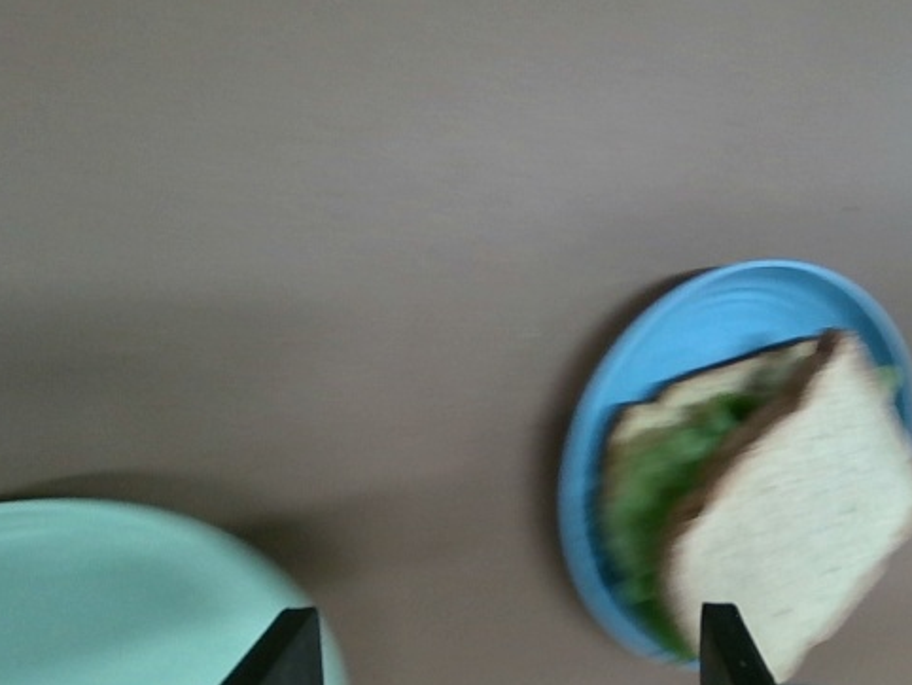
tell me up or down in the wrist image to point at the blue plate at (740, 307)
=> up
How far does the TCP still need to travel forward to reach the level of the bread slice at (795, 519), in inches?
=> 6.1 in
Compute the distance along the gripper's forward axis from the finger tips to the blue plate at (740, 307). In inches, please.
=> 7.5 in
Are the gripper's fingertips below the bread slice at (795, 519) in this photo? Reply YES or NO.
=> YES
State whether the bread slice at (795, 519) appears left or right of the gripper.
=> right
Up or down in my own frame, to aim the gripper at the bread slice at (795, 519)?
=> down
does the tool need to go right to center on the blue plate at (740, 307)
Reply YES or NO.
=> YES
